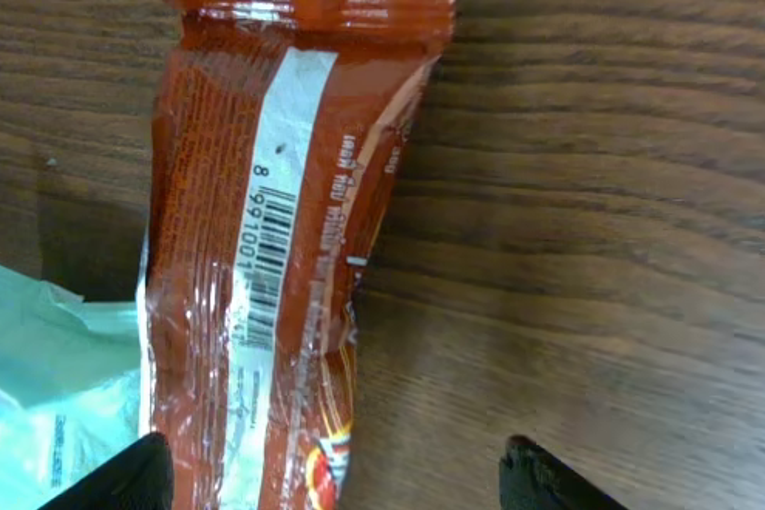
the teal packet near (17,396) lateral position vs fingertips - left: 7.1 cm
